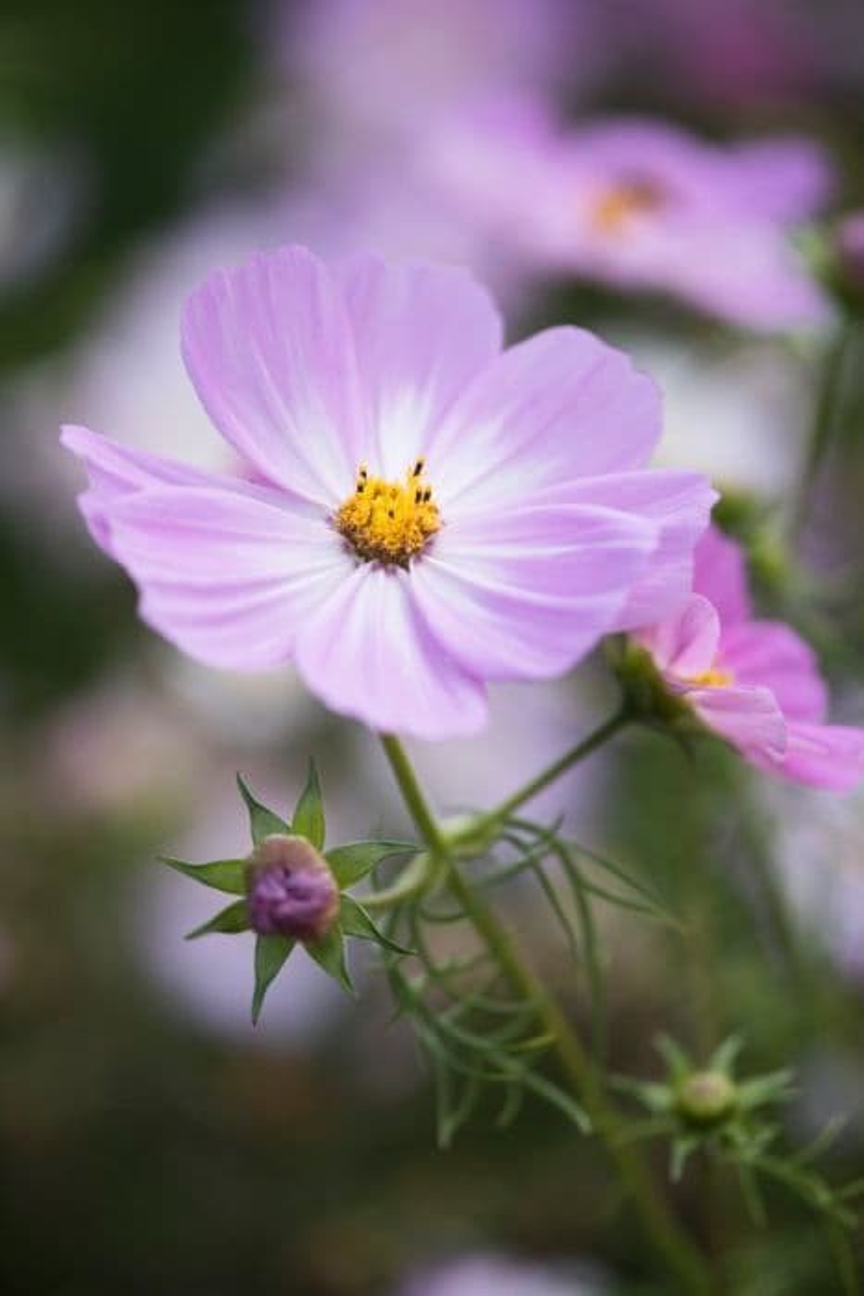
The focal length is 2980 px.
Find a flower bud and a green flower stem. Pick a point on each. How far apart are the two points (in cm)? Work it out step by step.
Flower bud: pixel (291, 889), depth ≈ 30.6 cm
Green flower stem: pixel (559, 1022), depth ≈ 34.7 cm
Offset across the image ≈ 3.5 cm
Depth offset = 34.7 - 30.6 = 4.1 cm
Straight-line distance = √(offset across the image² + depth offset²) = √(3.5² + 4.1²) = 5.4 cm
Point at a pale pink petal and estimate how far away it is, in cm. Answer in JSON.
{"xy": [280, 371], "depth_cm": 33.8}
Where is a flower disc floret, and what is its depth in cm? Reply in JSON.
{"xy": [389, 517], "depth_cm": 34.2}
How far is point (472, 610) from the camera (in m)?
0.324
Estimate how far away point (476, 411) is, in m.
0.352
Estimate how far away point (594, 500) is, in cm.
32.4
